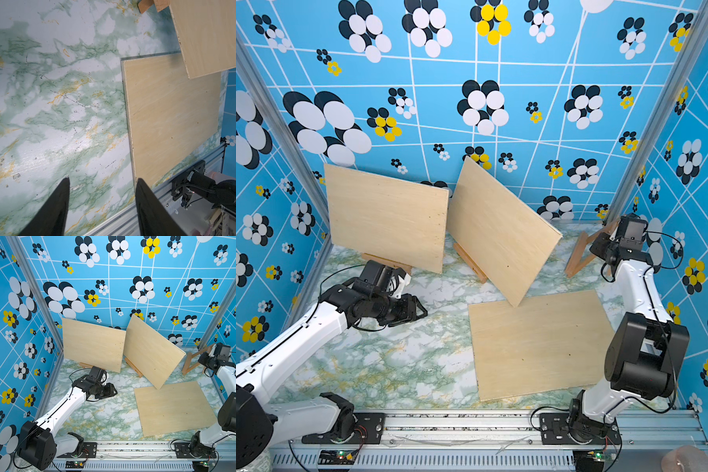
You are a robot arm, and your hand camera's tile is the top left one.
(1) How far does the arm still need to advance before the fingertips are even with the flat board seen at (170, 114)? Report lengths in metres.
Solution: Estimated 0.252 m.
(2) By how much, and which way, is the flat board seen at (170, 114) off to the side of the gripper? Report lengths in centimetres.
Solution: From here, 19.1 cm to the right.
